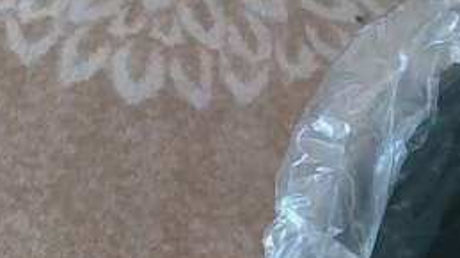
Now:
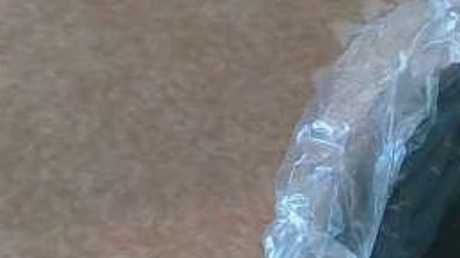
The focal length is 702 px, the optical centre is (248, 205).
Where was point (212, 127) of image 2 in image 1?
out of view
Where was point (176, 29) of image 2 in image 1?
out of view
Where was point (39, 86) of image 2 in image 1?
hidden
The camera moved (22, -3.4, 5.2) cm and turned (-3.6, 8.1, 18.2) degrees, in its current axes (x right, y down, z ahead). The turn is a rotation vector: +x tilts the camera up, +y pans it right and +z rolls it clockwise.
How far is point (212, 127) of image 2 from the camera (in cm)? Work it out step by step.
Match in image 1: out of view, so can't triangulate
Depth by eye ≈ 54.6 cm
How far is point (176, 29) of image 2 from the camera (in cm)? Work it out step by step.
Match in image 1: out of view, so can't triangulate
Depth by eye ≈ 58.1 cm
